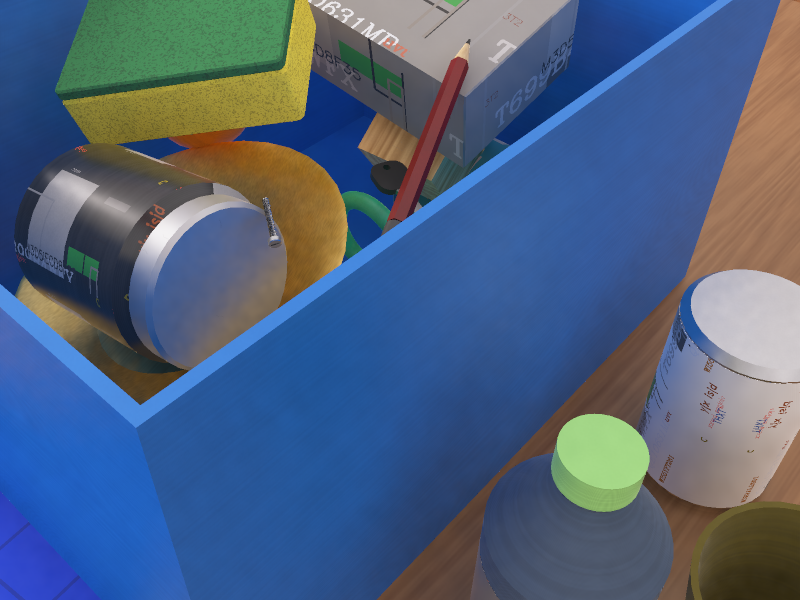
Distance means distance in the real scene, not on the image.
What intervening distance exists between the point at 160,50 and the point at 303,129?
26.7 cm

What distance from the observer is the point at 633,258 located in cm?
46.5

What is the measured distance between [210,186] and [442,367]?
0.126 metres

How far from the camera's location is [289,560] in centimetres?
31.2

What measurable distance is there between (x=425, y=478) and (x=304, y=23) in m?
0.228

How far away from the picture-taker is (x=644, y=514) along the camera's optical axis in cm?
29.2

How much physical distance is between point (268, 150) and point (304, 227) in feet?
0.192

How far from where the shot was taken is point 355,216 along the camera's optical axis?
0.615m

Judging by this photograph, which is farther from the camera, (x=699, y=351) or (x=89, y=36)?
(x=89, y=36)

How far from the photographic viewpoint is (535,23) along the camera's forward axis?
0.439m

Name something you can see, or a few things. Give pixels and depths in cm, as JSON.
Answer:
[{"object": "jar", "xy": [148, 252], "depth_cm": 33.5}, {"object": "sponge", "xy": [186, 67], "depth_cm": 38.6}]

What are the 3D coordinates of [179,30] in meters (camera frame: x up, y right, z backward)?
(0.128, -0.105, -0.404)

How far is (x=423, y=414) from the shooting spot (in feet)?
1.127

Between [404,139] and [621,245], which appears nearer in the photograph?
[621,245]

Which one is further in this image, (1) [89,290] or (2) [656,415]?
(2) [656,415]

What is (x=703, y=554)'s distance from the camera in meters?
0.354

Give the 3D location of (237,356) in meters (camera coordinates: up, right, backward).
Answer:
(-0.015, -0.043, -0.226)

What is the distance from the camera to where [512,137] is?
61.4cm
